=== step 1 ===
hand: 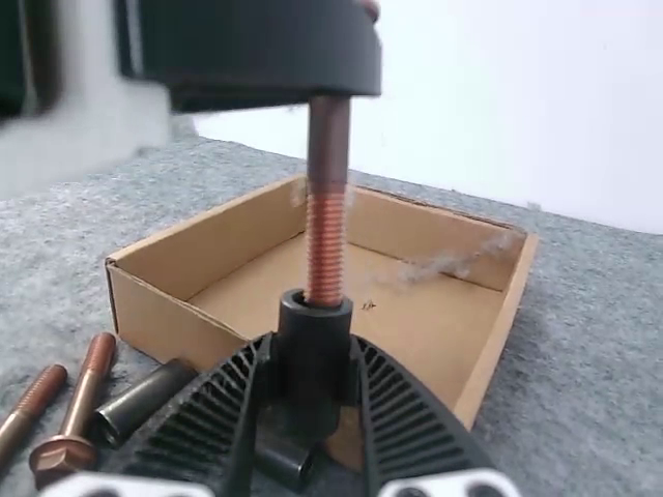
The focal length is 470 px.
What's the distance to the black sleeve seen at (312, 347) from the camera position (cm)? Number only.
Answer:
11.4
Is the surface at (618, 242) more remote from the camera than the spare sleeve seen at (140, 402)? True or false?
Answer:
True.
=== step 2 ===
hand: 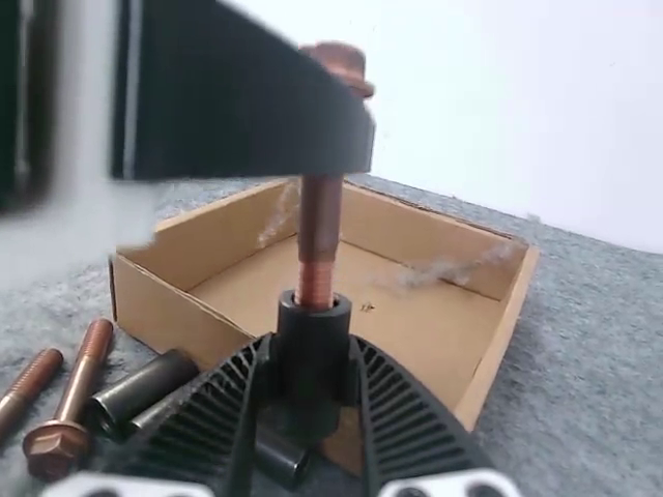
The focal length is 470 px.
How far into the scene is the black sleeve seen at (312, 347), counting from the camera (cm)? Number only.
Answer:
11.4
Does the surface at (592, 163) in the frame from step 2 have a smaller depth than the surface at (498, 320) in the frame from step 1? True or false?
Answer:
False.
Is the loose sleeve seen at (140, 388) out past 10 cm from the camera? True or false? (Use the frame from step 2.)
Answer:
True.
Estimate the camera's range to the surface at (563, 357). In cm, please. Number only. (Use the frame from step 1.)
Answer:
24.5
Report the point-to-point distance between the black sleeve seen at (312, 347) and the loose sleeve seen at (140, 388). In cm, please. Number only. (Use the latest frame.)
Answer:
9.5
